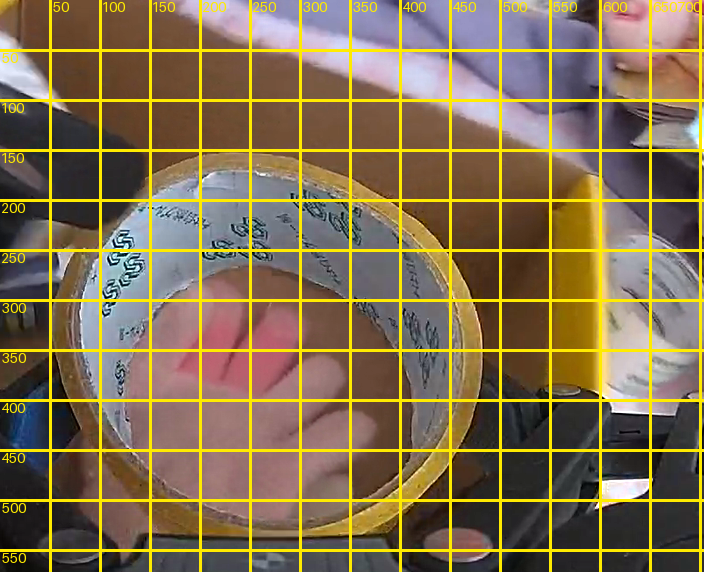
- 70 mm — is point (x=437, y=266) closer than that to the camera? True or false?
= false
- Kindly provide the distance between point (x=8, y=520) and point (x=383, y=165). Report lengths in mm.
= 201
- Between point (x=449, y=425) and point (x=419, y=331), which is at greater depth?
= point (x=419, y=331)
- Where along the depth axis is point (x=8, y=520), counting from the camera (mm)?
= 58
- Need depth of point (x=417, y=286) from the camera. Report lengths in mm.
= 131
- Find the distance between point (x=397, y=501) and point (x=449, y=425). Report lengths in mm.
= 15
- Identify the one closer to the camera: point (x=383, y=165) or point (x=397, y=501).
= point (x=397, y=501)
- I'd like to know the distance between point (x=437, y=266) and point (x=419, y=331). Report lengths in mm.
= 16
